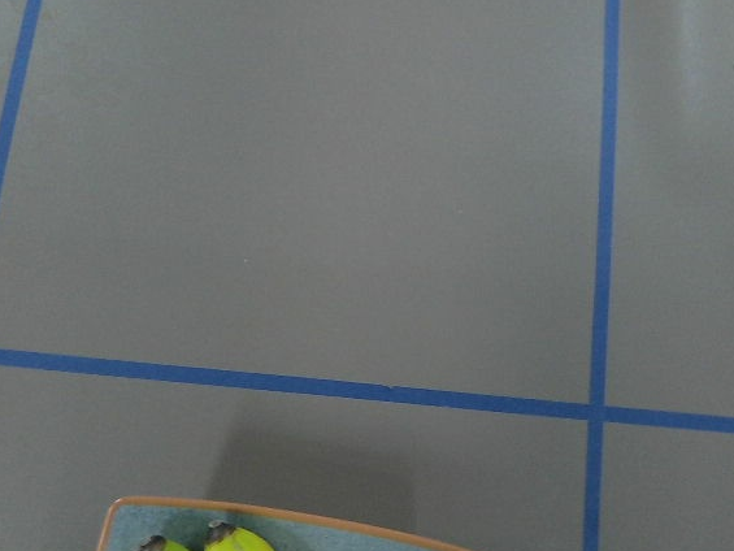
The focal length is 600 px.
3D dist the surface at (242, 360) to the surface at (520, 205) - 0.211 m
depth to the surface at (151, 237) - 0.394 m
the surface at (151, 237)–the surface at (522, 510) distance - 0.295 m
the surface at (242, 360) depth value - 0.385 m
